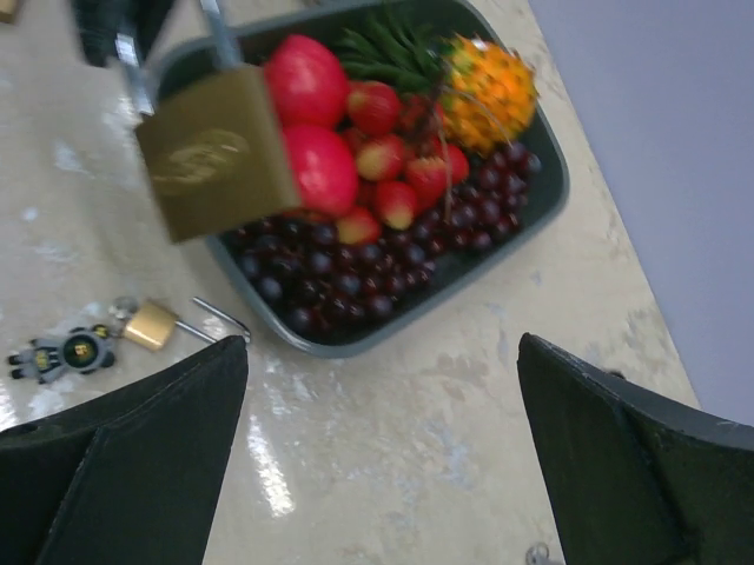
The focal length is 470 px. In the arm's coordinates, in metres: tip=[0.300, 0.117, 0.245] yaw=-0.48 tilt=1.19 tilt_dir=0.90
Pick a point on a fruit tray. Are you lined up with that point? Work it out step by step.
Fruit tray: pixel (186, 64)
Where the gripper would land, going straight down: (250, 385)
Error right in the picture ≈ -0.073 m
Error up in the picture ≈ 0.217 m
Picture right, in the arm's axes = (cos(yaw), sin(yaw)) = (cos(-0.48), sin(-0.48)) = (0.887, -0.462)
Picture up, in the arm's axes = (-sin(yaw), cos(yaw)) = (0.462, 0.887)
Move = error right × picture right + error up × picture up = -0.073 × (0.887, -0.462) + 0.217 × (0.462, 0.887) = (0.036, 0.226) m
Goal = tip + move = (0.300, 0.117) + (0.036, 0.226) = (0.336, 0.343) m
Distance to move = √(0.036² + 0.226²) = 0.229 m
Lined up (within 0.02 m)? 0.229 ≥ 0.02, so no
